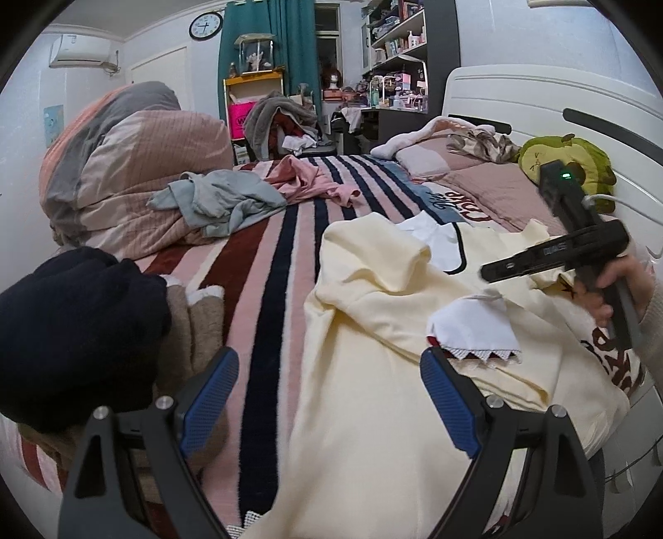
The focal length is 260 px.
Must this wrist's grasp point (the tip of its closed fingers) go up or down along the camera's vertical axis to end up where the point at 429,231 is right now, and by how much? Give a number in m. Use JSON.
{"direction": "up", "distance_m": 0.129}

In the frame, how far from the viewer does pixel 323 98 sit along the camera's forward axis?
2326 millimetres

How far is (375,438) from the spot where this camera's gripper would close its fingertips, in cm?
10.5

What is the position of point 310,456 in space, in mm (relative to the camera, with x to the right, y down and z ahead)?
(-14, 128, 152)

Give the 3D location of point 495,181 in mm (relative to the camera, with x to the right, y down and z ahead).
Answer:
(500, -298, 610)

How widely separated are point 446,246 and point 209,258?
436 mm

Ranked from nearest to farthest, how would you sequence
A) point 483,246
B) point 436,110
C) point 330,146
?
1. point 483,246
2. point 436,110
3. point 330,146

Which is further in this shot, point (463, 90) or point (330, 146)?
point (330, 146)

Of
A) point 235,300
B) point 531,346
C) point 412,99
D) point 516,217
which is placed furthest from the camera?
point 412,99

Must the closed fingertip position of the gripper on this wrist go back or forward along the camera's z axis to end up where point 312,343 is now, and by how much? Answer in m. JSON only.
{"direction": "forward", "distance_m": 0.111}

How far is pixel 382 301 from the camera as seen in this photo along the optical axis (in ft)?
0.92

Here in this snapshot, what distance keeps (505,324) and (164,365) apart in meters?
0.35

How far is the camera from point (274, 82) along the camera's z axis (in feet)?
6.66

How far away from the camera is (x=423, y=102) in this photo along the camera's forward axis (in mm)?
1283

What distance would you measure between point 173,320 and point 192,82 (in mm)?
3191

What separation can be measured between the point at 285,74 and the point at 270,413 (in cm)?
294.3

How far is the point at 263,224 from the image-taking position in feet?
1.77

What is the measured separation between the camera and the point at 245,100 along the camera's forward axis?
6.961ft

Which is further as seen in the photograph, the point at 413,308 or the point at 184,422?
the point at 413,308

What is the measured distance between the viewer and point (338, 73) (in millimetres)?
2177

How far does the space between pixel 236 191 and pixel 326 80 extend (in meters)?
2.65

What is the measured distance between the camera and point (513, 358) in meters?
0.21

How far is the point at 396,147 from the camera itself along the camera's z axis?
41.07 inches

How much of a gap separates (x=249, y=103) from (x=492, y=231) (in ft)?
8.42

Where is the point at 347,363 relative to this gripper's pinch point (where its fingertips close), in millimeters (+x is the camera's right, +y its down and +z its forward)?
(17, 46, 108)

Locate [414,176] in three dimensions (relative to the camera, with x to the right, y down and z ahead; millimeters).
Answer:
(305, -375, 835)

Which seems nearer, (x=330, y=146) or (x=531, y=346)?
(x=531, y=346)
